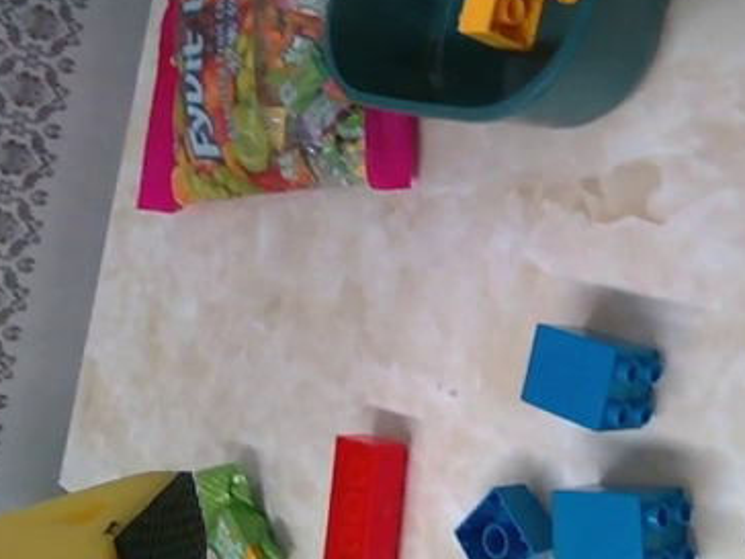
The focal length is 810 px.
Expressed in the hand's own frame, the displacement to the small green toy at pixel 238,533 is 13.5 cm to the left, 29.1 cm down and 26.0 cm forward.
